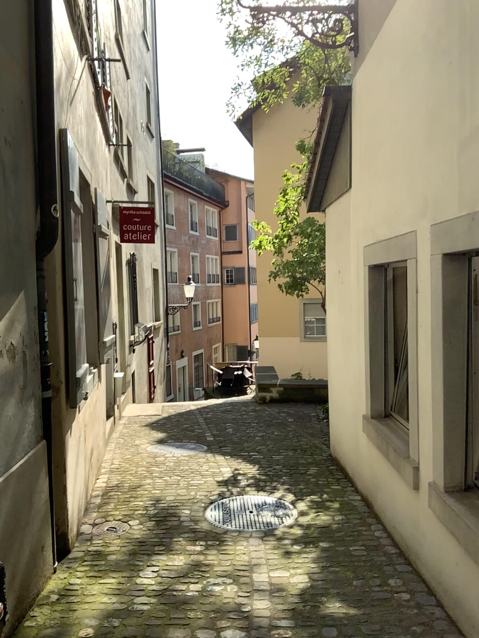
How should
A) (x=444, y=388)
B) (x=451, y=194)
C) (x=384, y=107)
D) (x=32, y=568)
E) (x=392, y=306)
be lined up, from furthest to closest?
(x=392, y=306) → (x=384, y=107) → (x=32, y=568) → (x=444, y=388) → (x=451, y=194)

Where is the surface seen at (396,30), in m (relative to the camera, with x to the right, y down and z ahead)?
(0.93, -1.71, 3.17)

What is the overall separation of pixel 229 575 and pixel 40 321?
1825mm

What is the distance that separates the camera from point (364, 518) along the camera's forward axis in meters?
3.92

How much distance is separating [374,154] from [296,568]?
9.07ft

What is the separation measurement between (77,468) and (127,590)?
4.19 feet

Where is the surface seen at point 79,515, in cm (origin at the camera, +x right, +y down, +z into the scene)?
(-121, 150, 400)

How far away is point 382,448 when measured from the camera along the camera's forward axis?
147 inches

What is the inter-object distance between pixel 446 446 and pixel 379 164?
6.43 ft

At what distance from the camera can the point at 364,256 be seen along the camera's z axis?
403 centimetres

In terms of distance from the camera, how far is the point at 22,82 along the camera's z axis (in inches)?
111

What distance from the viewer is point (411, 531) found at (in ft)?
10.2

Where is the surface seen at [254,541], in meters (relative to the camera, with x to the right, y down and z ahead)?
(0.09, 1.50, 3.56)

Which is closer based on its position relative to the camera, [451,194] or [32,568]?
[451,194]

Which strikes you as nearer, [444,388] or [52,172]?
[444,388]

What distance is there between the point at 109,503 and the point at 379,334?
260cm

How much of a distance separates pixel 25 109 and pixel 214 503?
3.16 m

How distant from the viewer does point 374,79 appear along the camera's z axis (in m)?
3.80

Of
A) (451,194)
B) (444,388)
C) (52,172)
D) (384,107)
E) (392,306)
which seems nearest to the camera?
(451,194)

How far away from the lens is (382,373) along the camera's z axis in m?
4.20

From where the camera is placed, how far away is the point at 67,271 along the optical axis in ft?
11.2

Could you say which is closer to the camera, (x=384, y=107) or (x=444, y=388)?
(x=444, y=388)

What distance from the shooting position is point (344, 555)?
10.8 feet
